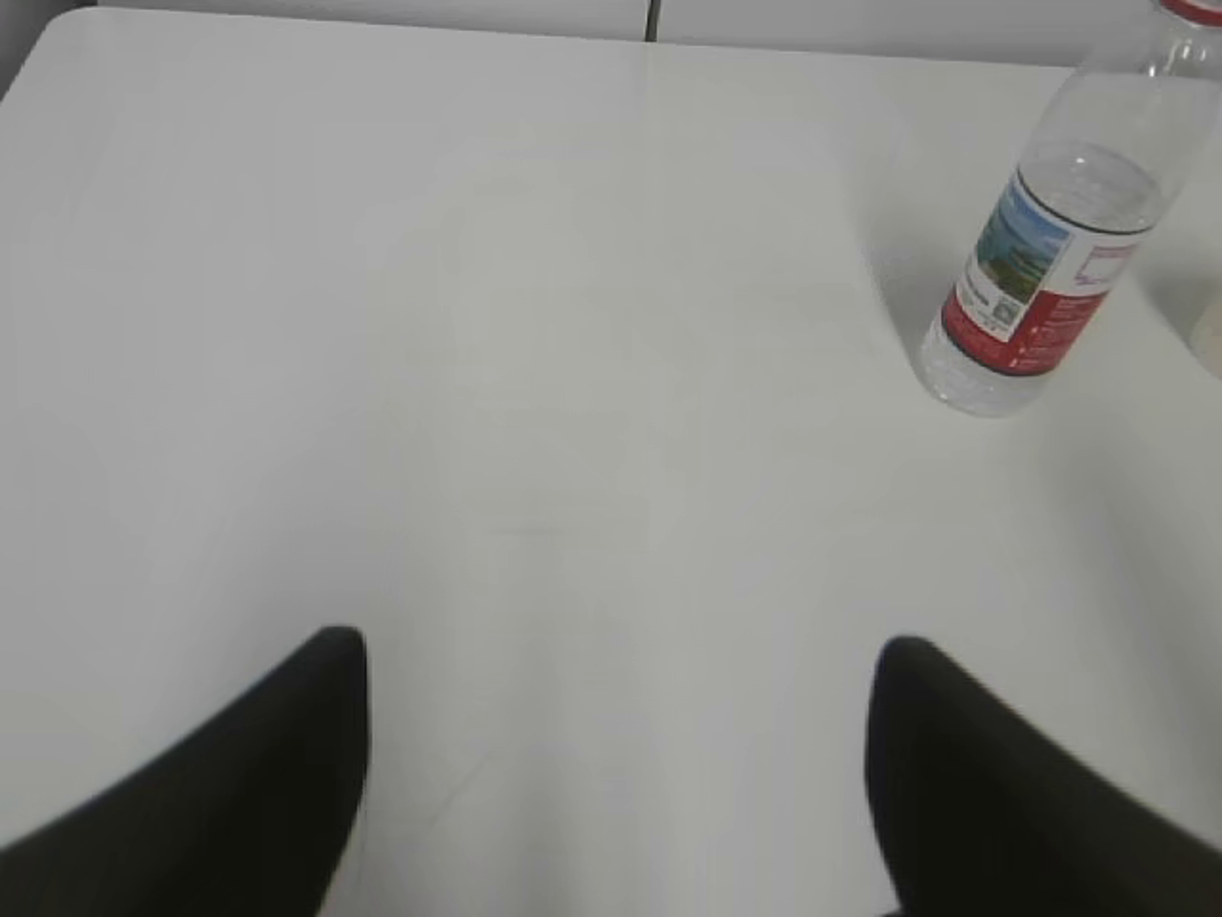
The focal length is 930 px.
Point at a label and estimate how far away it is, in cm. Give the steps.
Position in the image: (1032, 281)
Endpoints: (975, 249), (1093, 312)
Apparent span = √((1093 − 975)² + (312 − 249)²) = 134 px
Actual span ≈ 5.6 cm
Distance = focal length × actual span ÷ apparent span = 930 × 5.6 ÷ 134 = 38.9 cm
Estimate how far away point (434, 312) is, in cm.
49.1
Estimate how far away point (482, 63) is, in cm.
65.3
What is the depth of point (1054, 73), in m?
0.708
